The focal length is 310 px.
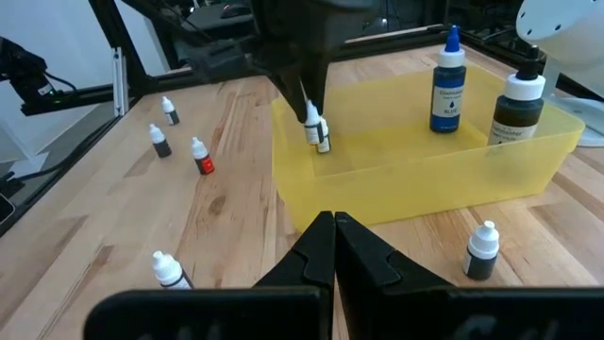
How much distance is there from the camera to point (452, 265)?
23.0cm

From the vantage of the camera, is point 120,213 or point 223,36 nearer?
point 120,213

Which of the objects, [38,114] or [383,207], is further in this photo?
[38,114]

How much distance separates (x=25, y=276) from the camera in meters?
0.300

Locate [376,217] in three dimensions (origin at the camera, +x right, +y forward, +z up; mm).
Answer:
(64, 272, -41)

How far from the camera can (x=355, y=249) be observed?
0.075m

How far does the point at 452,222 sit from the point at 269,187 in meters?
0.190

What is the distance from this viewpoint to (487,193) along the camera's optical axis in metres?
0.266

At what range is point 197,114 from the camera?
57.3 centimetres

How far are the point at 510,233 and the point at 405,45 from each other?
1.891ft

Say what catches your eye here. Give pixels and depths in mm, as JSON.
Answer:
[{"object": "yellow tray", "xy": [426, 179], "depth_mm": 249}]

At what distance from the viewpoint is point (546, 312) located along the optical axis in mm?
36

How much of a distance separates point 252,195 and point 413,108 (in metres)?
0.234

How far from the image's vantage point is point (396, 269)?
0.211 ft

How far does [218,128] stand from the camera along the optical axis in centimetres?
50.6

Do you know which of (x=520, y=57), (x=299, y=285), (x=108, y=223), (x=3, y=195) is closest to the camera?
(x=299, y=285)

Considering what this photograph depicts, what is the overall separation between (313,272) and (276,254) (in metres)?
0.213

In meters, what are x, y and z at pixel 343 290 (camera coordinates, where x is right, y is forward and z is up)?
(0.011, 0.087, -0.034)
